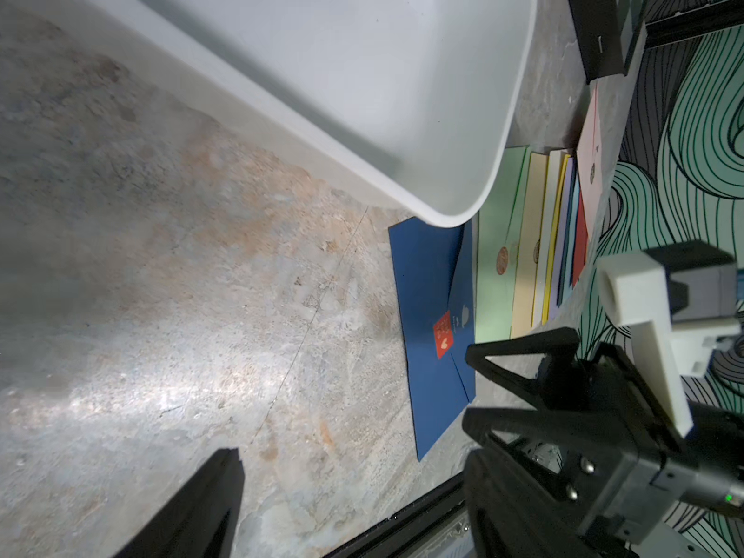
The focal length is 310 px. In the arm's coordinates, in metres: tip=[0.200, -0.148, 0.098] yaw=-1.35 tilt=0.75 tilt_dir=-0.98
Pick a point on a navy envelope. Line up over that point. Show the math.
Navy envelope: at (427, 289)
Going straight down, the gripper lands at: (236, 356)
Error right in the image ~ 0.164 m
Error up in the image ~ 0.007 m
Image right, in the arm's axes = (cos(yaw), sin(yaw)) = (cos(-1.35), sin(-1.35)) = (0.219, -0.976)
Image up, in the arm's axes = (-sin(yaw), cos(yaw)) = (0.976, 0.219)
Move = error right * image right + error up * image up = 0.164 * (0.219, -0.976) + 0.007 * (0.976, 0.219) = (0.043, -0.159) m
New position = tip + move = (0.200, -0.148) + (0.043, -0.159) = (0.243, -0.307) m
Distance to move = sqrt(0.043**2 + (-0.159)**2) = 0.165 m
Lined up before the move (within 0.02 m)? 0.165 >= 0.02, so no
